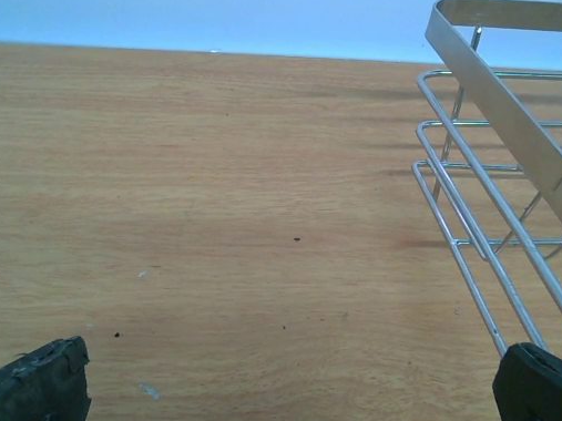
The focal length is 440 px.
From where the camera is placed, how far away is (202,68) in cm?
37.1

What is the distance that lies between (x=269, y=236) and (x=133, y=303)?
7.8 centimetres

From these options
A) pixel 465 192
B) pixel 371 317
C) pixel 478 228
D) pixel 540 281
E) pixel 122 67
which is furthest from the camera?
pixel 122 67

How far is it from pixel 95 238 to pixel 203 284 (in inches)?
2.55

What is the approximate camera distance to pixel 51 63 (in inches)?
14.13

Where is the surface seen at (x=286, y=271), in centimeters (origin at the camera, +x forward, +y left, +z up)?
(22.3, -0.3, -3.2)

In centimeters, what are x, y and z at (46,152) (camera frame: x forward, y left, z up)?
(27.8, 14.9, 3.7)

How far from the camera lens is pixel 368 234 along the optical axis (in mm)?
246

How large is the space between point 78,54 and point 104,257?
235mm

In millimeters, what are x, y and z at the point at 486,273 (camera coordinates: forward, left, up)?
(232, -112, -34)

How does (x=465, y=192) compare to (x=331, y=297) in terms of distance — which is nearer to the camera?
(x=331, y=297)

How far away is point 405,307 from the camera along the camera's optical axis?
8.34 inches

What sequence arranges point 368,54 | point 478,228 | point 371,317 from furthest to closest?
point 368,54, point 371,317, point 478,228

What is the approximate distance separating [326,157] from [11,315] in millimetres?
199

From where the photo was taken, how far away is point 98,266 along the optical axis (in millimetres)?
217

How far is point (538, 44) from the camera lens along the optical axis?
1.407 ft

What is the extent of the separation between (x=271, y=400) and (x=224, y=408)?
0.02 m

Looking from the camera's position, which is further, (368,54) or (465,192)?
(368,54)

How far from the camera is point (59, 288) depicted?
20.6 cm

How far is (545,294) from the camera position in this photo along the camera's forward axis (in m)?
0.22

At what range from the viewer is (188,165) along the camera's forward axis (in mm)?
278

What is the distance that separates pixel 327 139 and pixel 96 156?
155 millimetres

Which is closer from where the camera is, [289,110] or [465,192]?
[465,192]
